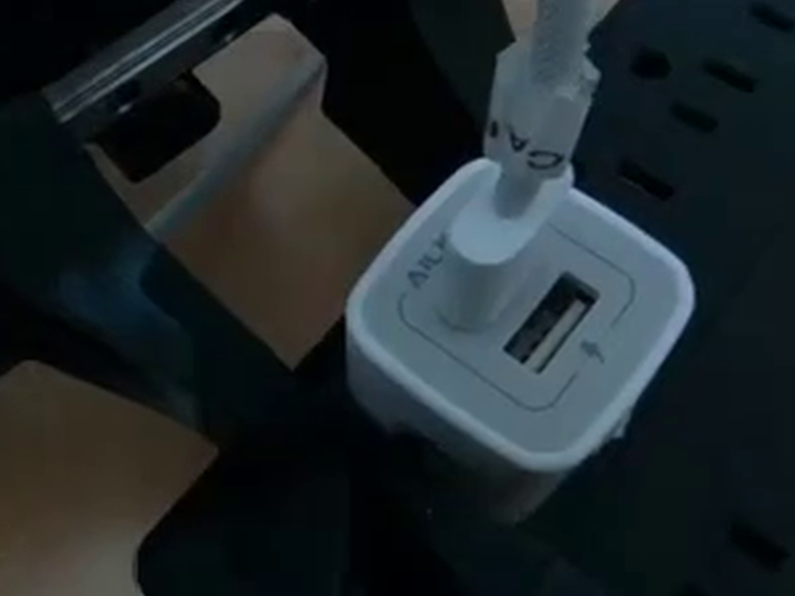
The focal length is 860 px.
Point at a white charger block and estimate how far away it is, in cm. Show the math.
Position in the image: (515, 390)
Opposite edges: (431, 439), (598, 204)
Span in the image = sqrt((598 - 431)^2 + (439 - 204)^2) = 288 px
Real span: about 3.6 cm
Depth = focal length * real span / span in the image = 860 * 3.6 / 288 = 10.8 cm
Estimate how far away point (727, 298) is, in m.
0.148
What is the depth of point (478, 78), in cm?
12.8
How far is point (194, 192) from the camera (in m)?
0.176
